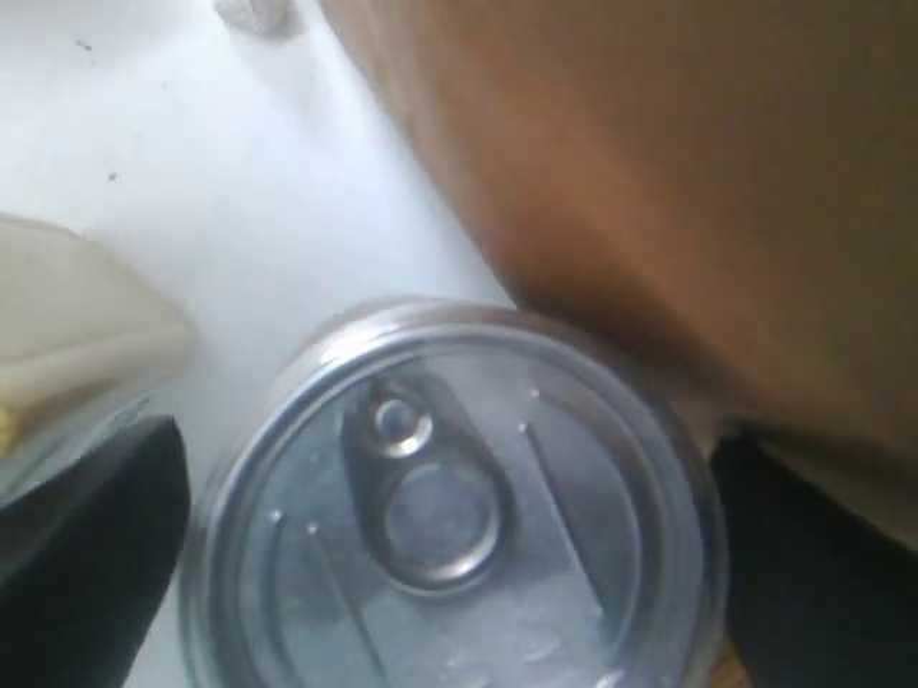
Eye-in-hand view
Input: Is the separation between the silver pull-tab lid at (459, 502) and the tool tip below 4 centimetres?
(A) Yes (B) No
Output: A
